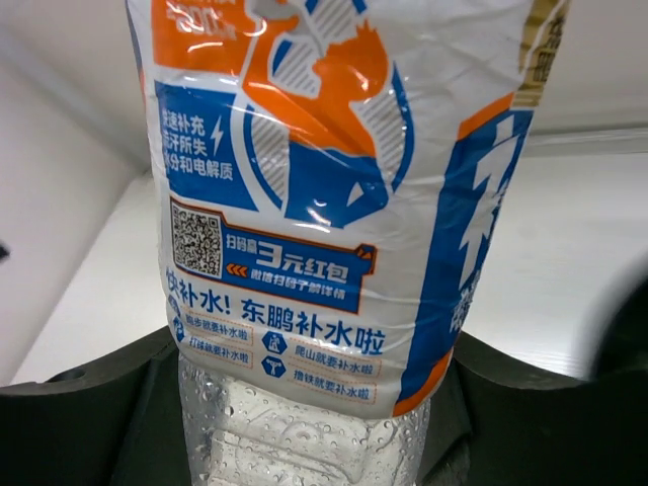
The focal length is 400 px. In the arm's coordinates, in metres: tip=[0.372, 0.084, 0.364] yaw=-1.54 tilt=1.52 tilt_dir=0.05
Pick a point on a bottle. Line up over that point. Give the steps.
Bottle: pixel (248, 435)
Spot straight below the gripper: (451, 450)
Offset right in the image ~ -0.001 m
Offset up in the image ~ -0.054 m, after correcting for the viewing angle (in raw pixels, the point is above the landing spot)
Image right, in the arm's axes = (cos(yaw), sin(yaw)) = (cos(-1.54), sin(-1.54)) = (0.031, -1.000)
Image up, in the arm's axes = (-sin(yaw), cos(yaw)) = (1.000, 0.031)
Move = offset right * image right + offset up * image up = -0.001 * (0.031, -1.000) + (-0.054) * (1.000, 0.031) = (-0.054, -0.001) m
Target = tip + move = (0.372, 0.084) + (-0.054, -0.001) = (0.318, 0.083) m
Distance to move = sqrt((-0.054)**2 + (-0.001)**2) = 0.054 m
Lined up to begin with (within 0.02 m)? 0.054 >= 0.02, so no
